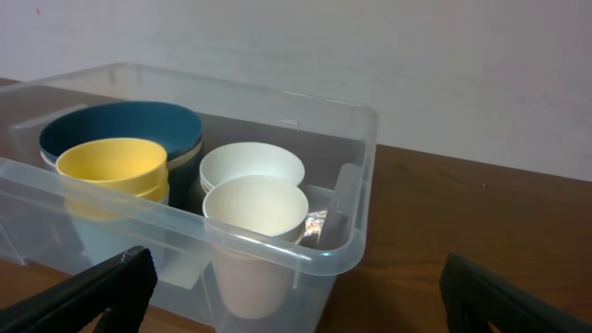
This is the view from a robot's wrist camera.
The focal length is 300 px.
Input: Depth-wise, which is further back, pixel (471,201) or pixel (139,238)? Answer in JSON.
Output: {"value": "pixel (471,201)"}
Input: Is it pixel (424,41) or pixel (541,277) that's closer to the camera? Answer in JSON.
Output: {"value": "pixel (541,277)"}
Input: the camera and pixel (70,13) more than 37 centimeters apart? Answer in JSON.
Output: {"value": true}
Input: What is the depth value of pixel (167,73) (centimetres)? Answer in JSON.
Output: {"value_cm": 42.5}
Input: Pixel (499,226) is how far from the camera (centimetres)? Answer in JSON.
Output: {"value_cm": 40.5}
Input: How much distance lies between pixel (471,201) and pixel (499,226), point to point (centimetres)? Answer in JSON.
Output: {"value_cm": 5.7}
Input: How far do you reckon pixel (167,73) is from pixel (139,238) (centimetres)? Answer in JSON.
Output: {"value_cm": 30.1}
